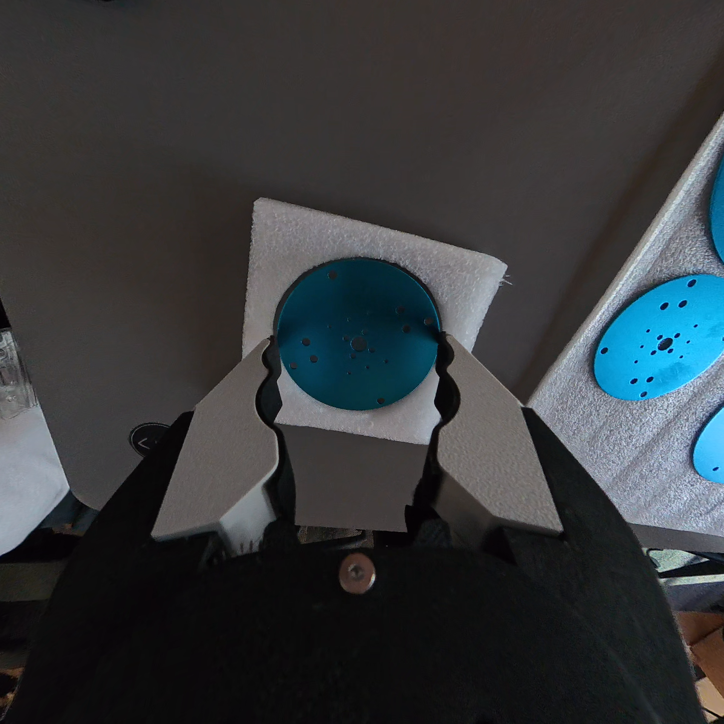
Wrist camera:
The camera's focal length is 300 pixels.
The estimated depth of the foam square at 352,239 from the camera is 0.136 meters.
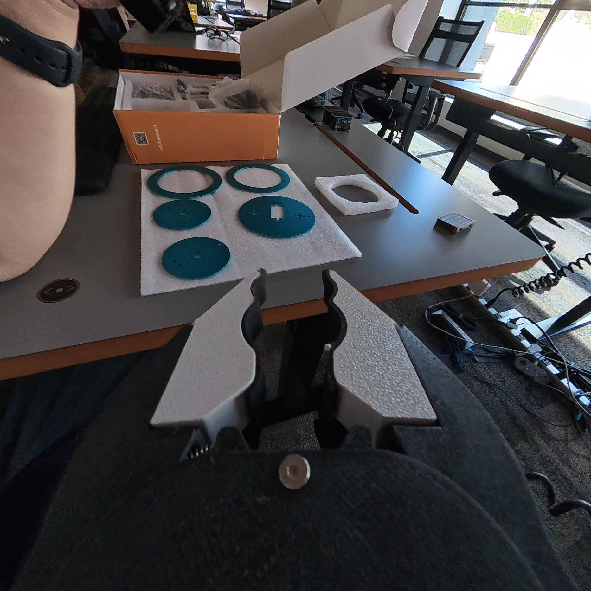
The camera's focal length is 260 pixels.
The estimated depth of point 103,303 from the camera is 0.266 meters.
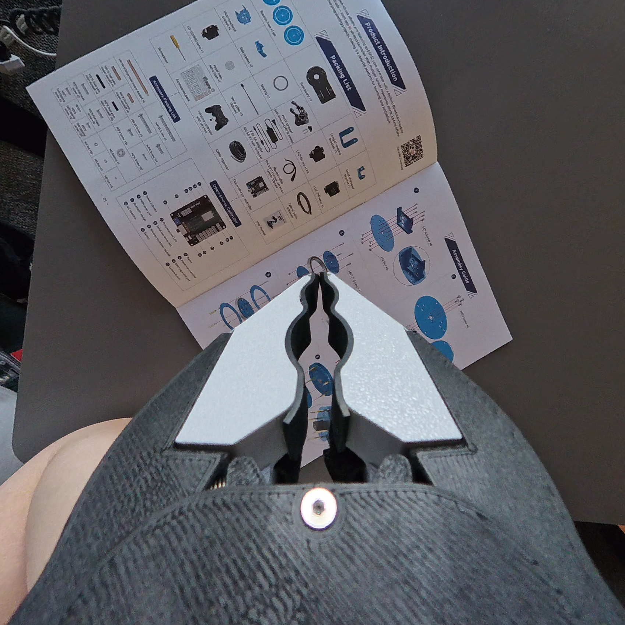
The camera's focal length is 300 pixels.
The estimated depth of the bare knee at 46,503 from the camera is 0.232 meters.
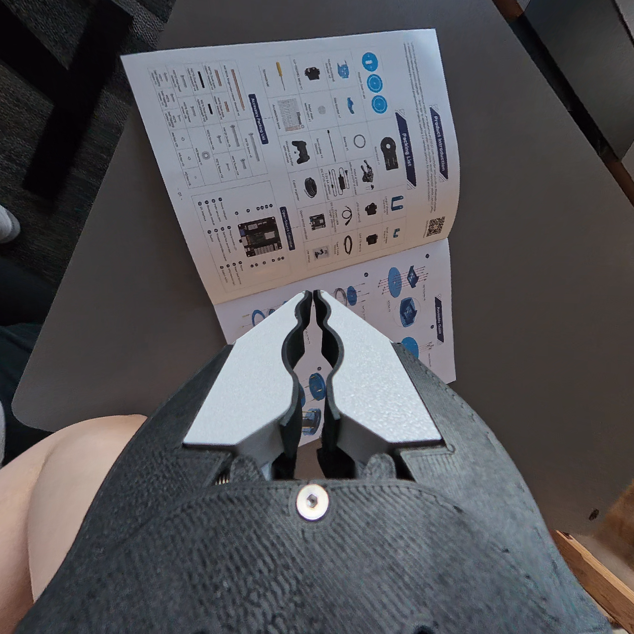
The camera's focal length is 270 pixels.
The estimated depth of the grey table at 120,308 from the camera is 0.245 meters.
